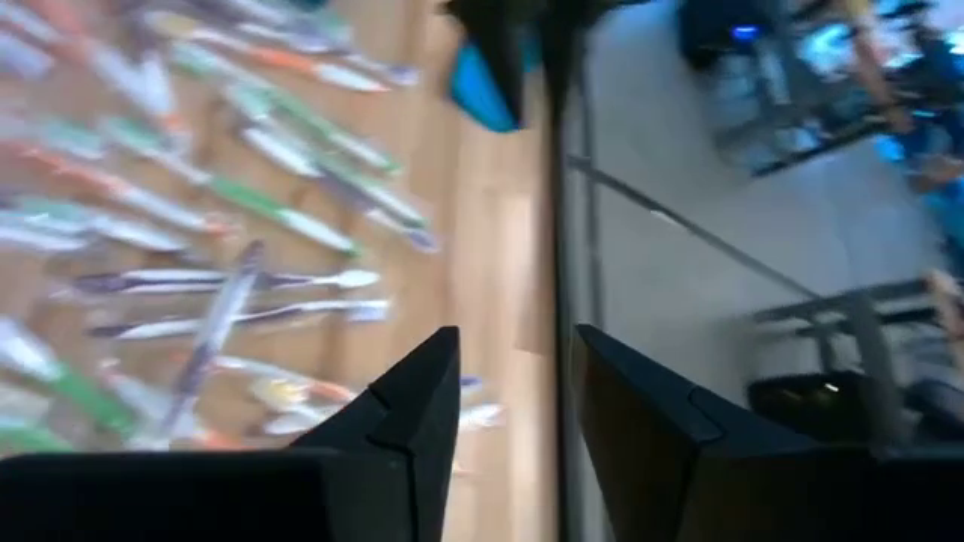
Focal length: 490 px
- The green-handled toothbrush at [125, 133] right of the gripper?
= no
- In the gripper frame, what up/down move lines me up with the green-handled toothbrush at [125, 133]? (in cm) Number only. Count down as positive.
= -2.8
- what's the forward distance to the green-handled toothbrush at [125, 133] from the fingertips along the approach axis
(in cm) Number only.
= 22.7
